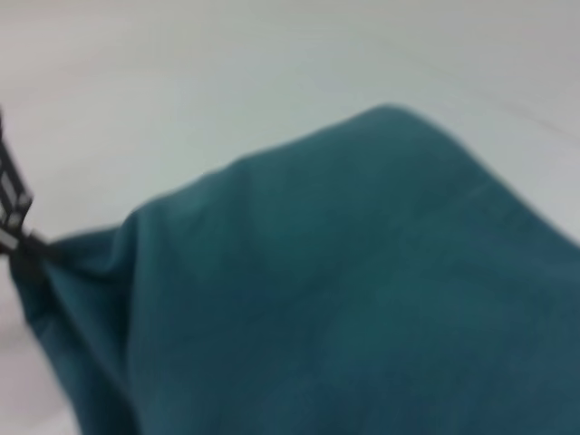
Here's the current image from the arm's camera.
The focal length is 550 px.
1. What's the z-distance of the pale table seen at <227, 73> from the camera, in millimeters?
about 489 mm
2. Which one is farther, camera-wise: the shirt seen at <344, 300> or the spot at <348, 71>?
the spot at <348, 71>
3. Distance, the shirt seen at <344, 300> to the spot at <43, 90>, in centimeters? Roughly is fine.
about 35 cm
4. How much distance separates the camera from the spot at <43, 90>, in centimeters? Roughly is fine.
about 48 cm
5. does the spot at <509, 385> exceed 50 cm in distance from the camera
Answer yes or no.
no
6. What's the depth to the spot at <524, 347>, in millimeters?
about 237 mm
